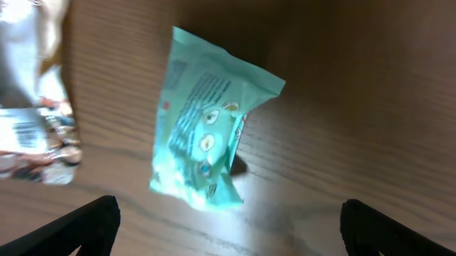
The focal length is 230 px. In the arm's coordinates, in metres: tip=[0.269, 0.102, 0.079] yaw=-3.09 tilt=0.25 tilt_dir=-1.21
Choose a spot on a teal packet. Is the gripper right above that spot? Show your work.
Teal packet: pixel (206, 135)
Where the gripper would land: (236, 150)
Offset right in the image ≈ -0.019 m
Offset up in the image ≈ 0.016 m
Image right, in the arm's axes = (cos(yaw), sin(yaw)) = (cos(-3.09), sin(-3.09)) = (-0.999, -0.052)
Image up, in the arm's axes = (-sin(yaw), cos(yaw)) = (0.052, -0.999)
Move = offset right * image right + offset up * image up = -0.019 * (-0.999, -0.052) + 0.016 * (0.052, -0.999) = (0.020, -0.015) m
Target = tip + move = (0.269, 0.102) + (0.020, -0.015) = (0.289, 0.087) m
Length of the move = sqrt(0.020^2 + (-0.015)^2) = 0.025 m
Lined up (within 0.02 m)? 0.025 >= 0.02, so no
